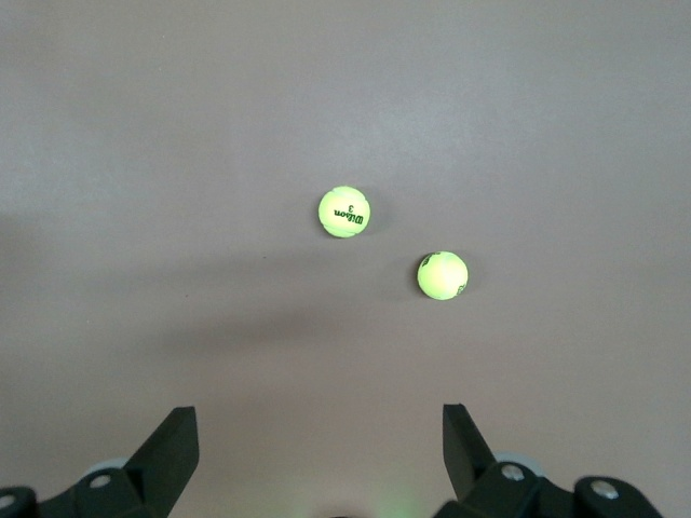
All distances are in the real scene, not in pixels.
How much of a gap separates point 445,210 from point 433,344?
0.205 metres

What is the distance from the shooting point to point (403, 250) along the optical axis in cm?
61.5

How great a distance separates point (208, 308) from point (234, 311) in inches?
1.52

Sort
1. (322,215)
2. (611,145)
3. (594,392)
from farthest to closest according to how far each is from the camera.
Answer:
(594,392) → (611,145) → (322,215)

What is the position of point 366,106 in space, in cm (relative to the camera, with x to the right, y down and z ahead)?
(2.6, -21.4, 57.8)

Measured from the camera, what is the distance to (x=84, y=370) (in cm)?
63.5

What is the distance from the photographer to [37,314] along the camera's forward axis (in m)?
0.618

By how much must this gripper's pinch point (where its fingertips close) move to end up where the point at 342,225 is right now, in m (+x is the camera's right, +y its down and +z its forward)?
(0.004, -0.106, 0.383)

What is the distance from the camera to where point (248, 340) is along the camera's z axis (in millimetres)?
633

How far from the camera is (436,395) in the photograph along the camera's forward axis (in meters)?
0.656

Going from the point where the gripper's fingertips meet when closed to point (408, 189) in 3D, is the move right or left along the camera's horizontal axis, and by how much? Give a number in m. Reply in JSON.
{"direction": "right", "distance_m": 0.098}

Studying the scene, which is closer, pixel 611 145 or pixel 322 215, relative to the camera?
pixel 322 215

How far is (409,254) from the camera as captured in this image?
0.616 metres

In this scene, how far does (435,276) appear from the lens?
568 mm

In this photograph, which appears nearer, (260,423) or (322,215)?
(322,215)

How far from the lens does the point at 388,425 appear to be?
664mm

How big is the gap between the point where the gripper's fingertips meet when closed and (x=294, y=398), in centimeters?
51.8

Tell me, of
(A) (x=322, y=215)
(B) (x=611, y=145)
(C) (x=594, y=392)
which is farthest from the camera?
(C) (x=594, y=392)

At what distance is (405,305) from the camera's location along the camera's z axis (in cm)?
63.0

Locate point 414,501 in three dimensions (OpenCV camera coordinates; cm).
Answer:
(11.0, 40.0, 68.9)

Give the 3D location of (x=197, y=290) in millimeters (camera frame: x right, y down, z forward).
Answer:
(-223, 45, 618)

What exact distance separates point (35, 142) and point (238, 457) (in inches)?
21.75

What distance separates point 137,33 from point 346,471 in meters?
0.715

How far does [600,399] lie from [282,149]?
631 millimetres

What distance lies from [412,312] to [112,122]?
0.505m

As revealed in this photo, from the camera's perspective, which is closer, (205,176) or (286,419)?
(205,176)

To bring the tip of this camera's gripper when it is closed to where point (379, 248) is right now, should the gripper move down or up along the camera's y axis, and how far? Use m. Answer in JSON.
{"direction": "up", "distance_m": 0.077}
